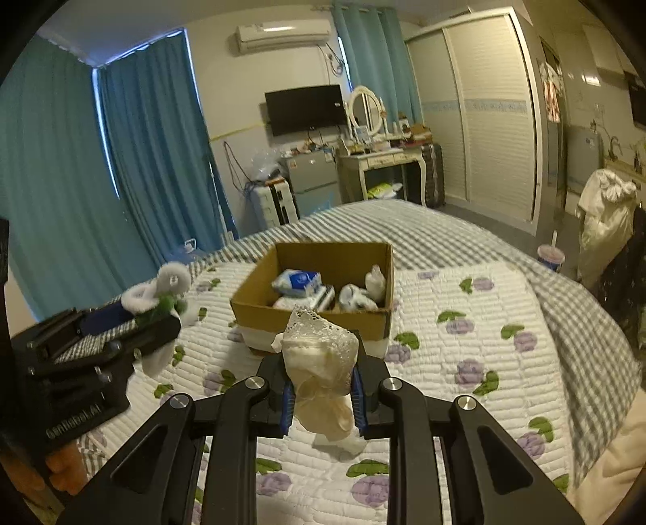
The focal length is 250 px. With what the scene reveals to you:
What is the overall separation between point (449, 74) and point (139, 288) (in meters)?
2.870

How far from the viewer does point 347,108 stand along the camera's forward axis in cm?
205.4

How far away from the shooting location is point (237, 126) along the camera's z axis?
1.850m

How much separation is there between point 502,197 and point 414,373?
7.664ft

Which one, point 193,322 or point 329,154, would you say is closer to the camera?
point 193,322

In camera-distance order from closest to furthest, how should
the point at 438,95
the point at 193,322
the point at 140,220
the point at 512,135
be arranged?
the point at 193,322
the point at 512,135
the point at 140,220
the point at 438,95

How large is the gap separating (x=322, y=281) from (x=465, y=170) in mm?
2462

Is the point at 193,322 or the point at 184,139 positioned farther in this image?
the point at 184,139

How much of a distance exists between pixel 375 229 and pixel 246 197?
1798 mm

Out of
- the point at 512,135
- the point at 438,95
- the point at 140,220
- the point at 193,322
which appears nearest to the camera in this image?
the point at 193,322

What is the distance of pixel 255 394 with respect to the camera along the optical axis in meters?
0.070

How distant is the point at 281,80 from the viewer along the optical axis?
5.833 feet

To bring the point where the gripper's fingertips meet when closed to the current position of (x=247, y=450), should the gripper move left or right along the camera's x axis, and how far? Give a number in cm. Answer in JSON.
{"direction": "left", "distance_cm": 2.0}

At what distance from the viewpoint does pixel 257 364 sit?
1.218ft

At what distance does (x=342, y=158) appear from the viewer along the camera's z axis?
2141 millimetres

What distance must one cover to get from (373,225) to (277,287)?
1.212 feet

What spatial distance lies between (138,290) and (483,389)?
1.307 ft

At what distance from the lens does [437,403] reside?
6.5 centimetres

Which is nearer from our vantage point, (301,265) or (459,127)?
(301,265)

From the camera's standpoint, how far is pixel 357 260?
1.501 ft

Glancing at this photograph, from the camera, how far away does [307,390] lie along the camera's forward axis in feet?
0.296

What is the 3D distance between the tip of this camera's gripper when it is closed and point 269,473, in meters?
0.230

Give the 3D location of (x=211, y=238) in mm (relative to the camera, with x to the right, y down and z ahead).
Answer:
(-1061, -317, 2214)

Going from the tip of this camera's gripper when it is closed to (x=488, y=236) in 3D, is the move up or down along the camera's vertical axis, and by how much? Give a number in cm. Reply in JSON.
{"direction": "up", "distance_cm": 12.4}

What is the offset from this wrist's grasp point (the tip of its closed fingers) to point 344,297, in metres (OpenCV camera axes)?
(0.034, 0.005, 0.259)

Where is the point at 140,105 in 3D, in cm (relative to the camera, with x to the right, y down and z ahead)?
(-162.5, -148.3, 140.2)

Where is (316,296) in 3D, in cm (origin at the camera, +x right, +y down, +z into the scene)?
(-0.9, 4.1, 40.8)
